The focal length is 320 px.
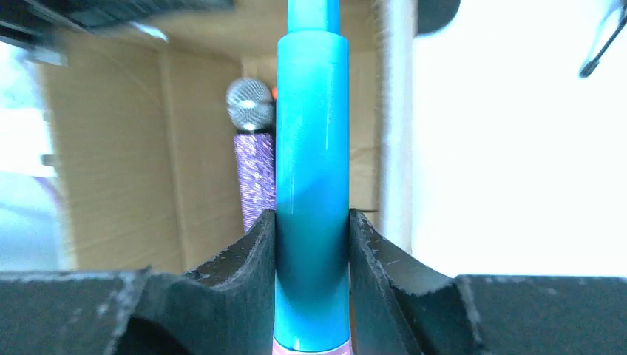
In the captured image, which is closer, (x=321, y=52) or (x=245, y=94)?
(x=321, y=52)

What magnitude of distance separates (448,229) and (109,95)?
0.387 metres

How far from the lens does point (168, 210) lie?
29.5cm

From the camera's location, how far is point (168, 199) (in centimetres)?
29.5

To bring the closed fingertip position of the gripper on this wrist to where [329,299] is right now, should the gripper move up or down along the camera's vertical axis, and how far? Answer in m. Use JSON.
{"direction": "down", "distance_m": 0.034}

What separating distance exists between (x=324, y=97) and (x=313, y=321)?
0.094 meters

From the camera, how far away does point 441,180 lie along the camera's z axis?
411mm

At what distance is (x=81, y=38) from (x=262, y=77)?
7.06 inches

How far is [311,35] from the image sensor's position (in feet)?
0.447

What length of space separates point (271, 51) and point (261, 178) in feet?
0.459

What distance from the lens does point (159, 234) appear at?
285mm

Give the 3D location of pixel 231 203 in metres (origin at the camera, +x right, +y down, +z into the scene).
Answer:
(-0.096, 0.028, 0.362)

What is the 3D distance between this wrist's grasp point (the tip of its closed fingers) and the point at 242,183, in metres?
0.221

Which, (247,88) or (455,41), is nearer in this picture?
(247,88)

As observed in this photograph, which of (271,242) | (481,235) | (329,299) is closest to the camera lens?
(271,242)

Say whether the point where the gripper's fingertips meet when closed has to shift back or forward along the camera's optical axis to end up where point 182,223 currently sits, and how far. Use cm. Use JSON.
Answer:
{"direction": "forward", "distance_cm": 15.9}

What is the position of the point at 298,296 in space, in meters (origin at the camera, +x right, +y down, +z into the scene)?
(-0.007, 0.048, 0.131)

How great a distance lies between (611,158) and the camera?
0.389 meters

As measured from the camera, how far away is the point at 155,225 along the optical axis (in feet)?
0.927

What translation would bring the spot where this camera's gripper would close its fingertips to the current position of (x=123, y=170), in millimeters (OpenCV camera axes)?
(-156, -24, 107)

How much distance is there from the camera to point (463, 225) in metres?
0.401

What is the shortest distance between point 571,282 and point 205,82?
1.145 ft

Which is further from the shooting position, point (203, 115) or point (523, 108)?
point (523, 108)

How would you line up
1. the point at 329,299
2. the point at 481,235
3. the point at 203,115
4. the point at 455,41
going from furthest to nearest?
the point at 455,41, the point at 481,235, the point at 203,115, the point at 329,299

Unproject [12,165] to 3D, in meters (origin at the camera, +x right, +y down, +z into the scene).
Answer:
(-0.305, -0.014, 0.316)

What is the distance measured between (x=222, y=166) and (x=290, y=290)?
290 mm

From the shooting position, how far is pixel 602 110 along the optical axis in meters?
0.397
